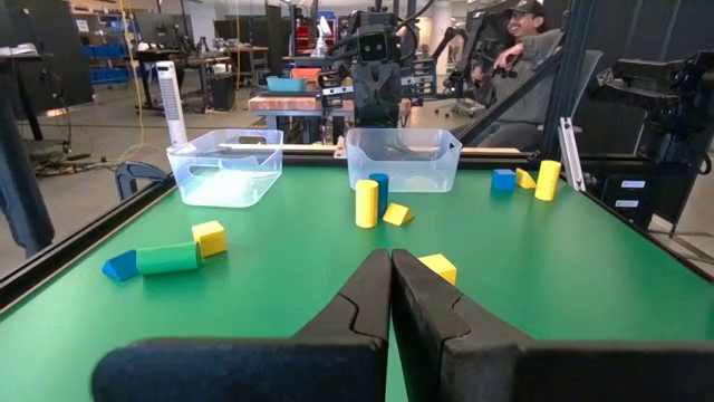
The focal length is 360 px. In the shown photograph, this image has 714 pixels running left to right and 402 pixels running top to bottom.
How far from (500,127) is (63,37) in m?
5.083

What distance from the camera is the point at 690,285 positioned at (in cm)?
39.0

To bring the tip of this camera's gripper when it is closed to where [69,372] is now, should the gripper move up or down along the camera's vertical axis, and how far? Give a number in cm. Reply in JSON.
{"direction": "down", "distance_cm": 11.5}

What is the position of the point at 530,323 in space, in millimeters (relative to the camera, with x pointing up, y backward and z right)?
(-112, -338, 161)

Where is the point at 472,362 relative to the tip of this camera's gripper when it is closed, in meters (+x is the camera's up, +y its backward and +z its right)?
(-0.003, 0.059, 0.006)

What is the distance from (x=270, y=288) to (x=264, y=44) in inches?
197.01

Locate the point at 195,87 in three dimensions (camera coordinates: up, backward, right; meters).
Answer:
(1.608, -4.944, -2.252)

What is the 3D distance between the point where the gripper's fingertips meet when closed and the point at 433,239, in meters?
0.386

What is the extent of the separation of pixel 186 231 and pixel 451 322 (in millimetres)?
512

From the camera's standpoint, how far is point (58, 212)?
8.162 ft

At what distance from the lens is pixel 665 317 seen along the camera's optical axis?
34.2cm

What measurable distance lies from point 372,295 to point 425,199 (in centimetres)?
54.4

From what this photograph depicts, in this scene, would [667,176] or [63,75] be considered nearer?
[667,176]

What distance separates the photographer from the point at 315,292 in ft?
1.251

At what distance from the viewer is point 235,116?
14.841 feet

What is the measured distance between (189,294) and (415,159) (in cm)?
49.9

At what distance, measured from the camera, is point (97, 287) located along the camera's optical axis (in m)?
0.388

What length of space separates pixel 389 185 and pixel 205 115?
463.1 centimetres

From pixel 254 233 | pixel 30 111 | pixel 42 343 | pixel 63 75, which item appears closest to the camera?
pixel 42 343

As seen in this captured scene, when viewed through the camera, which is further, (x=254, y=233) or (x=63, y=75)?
(x=63, y=75)

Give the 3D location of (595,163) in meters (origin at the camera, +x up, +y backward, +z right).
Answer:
(0.085, -0.744, 0.489)

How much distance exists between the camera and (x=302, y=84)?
1.874m

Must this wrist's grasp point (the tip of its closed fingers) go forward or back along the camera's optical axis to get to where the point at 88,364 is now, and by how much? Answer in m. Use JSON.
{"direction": "forward", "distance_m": 0.184}

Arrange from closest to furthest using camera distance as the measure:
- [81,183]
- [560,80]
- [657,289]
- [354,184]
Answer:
[657,289], [354,184], [560,80], [81,183]

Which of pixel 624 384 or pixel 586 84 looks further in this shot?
pixel 586 84

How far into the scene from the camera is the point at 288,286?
15.42 inches

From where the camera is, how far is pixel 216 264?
1.413 ft
